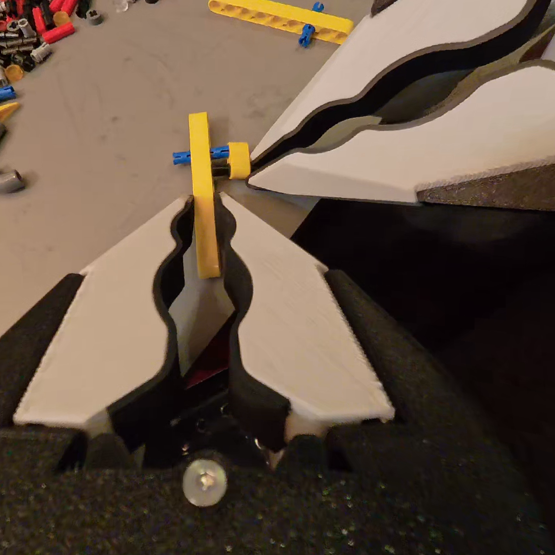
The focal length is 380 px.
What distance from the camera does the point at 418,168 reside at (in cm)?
11.7

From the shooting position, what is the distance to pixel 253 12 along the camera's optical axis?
6.89 inches

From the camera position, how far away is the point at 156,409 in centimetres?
7.1

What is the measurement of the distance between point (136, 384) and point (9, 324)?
0.332ft

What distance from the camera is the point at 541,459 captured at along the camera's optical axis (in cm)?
14.3

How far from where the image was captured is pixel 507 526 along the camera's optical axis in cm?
6.2

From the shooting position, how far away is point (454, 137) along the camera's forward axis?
0.112 meters

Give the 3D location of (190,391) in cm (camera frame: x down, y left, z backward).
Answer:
(4.0, 3.4, -14.0)

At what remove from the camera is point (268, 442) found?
0.079m

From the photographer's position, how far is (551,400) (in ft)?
0.503

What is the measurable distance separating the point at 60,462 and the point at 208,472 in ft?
0.074

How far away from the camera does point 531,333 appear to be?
0.561 feet

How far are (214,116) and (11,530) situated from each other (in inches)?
6.27

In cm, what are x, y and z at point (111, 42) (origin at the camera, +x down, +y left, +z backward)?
(-11.8, 8.4, -16.8)

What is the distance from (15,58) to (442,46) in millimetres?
179

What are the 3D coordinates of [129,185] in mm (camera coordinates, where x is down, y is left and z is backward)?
(-40, 65, -152)
